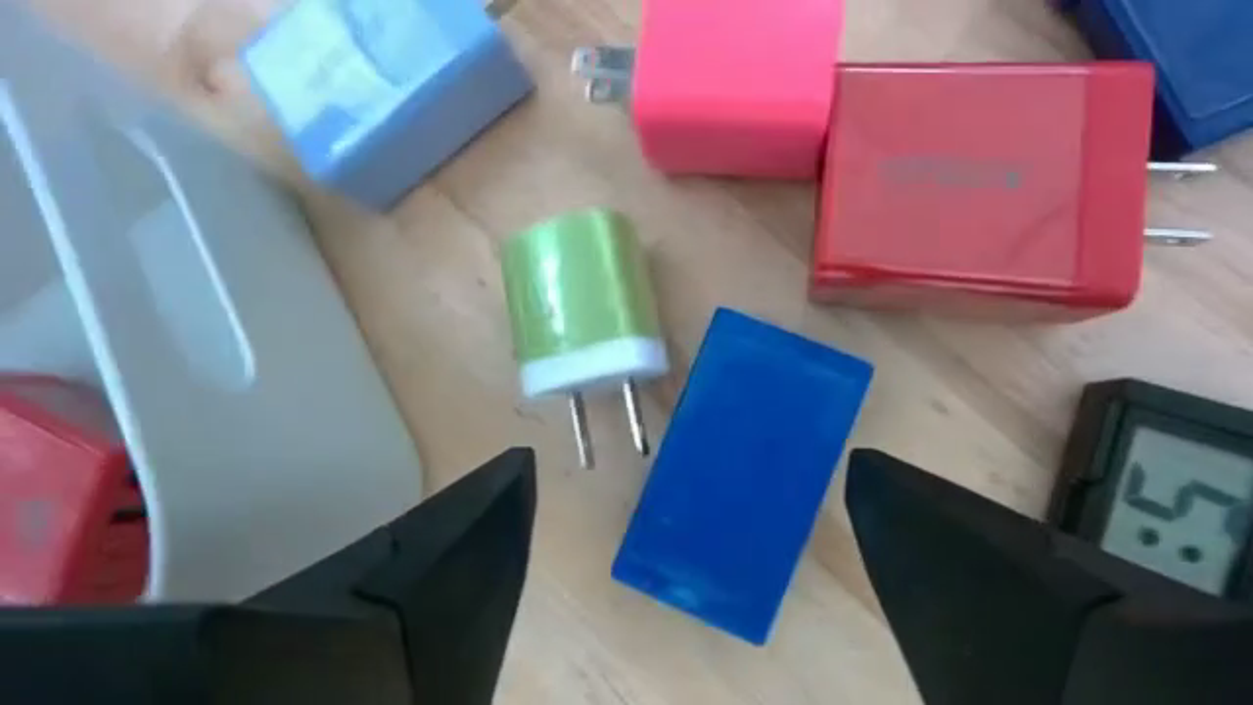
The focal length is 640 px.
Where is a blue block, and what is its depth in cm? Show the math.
Pixel: (744, 470)
Endpoints: (685, 612), (797, 335)
Size in pixels = √((797 - 685)² + (612 - 335)²) = 299 px
Real size ≈ 5.7 cm
Distance = focal length · real size / size in pixels = 640 · 5.7 / 299 = 12.2 cm
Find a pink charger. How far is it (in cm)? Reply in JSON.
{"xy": [735, 81], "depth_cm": 11.9}
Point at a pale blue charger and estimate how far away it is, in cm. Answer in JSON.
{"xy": [382, 89], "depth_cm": 13.9}
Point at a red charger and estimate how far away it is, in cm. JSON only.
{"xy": [979, 187], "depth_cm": 11.1}
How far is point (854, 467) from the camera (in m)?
0.10
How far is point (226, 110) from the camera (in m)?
0.19
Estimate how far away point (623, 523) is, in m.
0.15
